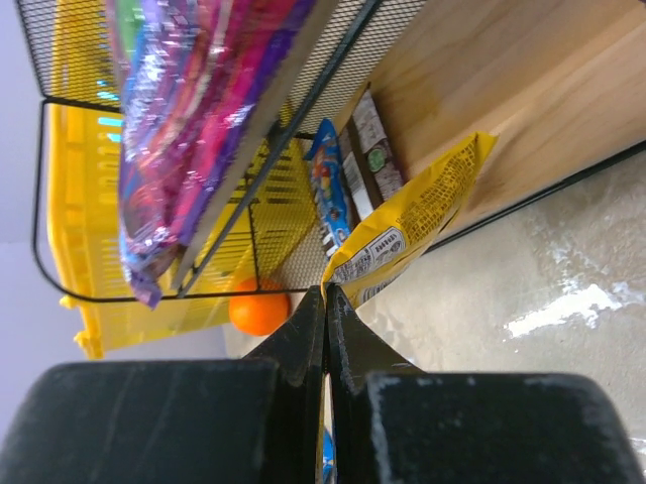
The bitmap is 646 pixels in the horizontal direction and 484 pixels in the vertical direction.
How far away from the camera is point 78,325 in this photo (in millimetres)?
769

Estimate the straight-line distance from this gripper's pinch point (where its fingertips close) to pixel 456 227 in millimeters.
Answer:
130

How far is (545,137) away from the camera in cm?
19.3

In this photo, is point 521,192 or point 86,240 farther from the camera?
point 86,240

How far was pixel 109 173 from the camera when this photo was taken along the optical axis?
0.32 metres

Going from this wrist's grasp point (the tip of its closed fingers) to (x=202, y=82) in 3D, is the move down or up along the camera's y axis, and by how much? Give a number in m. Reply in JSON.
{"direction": "up", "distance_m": 0.056}

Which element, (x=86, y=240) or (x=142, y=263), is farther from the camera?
(x=86, y=240)

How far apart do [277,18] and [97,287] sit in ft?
1.08

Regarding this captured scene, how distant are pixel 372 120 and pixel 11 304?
0.80 meters

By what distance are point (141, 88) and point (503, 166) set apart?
0.18 metres

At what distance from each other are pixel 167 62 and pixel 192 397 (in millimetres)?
83

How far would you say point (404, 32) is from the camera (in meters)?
0.28

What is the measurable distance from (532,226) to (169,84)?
195 millimetres

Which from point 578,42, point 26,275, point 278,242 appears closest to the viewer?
point 578,42

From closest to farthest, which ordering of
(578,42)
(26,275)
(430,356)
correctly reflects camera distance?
(578,42), (430,356), (26,275)

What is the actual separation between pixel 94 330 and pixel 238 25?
51.0 centimetres

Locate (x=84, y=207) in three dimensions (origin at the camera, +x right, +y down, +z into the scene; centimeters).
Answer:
(-18.6, -3.1, 29.6)

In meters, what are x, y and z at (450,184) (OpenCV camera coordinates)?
(0.054, -0.029, 0.179)

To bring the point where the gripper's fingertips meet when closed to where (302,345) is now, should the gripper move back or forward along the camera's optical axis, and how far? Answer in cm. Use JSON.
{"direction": "back", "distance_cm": 6.0}

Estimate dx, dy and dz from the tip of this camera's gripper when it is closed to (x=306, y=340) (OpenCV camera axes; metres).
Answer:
(-0.004, 0.004, -0.056)

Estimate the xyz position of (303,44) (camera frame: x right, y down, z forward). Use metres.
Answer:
(-0.006, -0.043, 0.083)

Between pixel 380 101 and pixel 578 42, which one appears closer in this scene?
pixel 578 42

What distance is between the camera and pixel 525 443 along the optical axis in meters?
0.03

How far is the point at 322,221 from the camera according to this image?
349 mm

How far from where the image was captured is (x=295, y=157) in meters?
0.44

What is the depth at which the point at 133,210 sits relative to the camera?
0.652ft

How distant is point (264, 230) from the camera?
1.323ft
